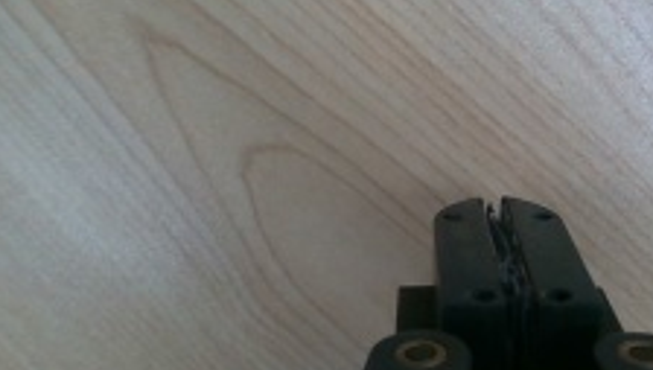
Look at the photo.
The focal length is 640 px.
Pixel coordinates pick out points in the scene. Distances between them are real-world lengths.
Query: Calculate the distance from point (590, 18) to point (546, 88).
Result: Around 0.6 inches.
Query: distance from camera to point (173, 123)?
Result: Looks like 5.0 inches.
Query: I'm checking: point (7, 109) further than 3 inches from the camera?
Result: Yes
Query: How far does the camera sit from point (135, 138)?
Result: 5.1 inches, roughly.
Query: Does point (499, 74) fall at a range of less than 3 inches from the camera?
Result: No
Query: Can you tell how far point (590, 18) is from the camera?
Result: The depth is 4.2 inches.
